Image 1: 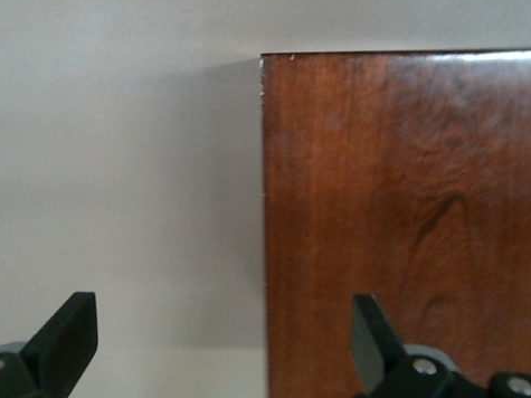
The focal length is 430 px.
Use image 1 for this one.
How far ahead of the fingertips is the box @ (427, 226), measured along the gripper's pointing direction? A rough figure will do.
Projected onto the approach axis, the distance from the fingertips to the box @ (427, 226) comes to 8 in.

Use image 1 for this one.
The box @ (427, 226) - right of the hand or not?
yes

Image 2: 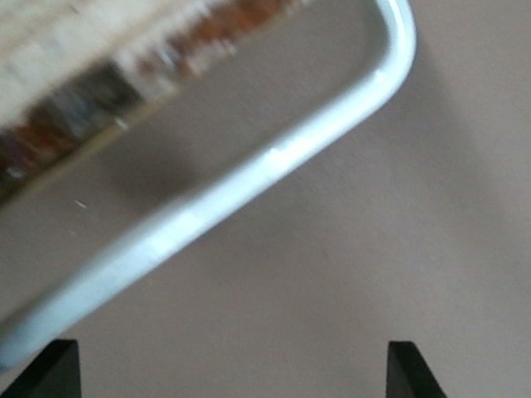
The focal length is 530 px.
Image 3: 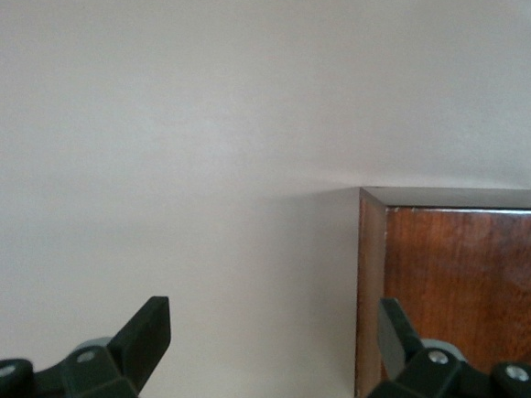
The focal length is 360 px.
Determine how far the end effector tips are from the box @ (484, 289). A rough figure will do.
Measured from the fingertips, the box @ (484, 289) is 10 in away.

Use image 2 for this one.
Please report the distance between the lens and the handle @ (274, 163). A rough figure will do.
The handle @ (274, 163) has a depth from the camera of 4 in.

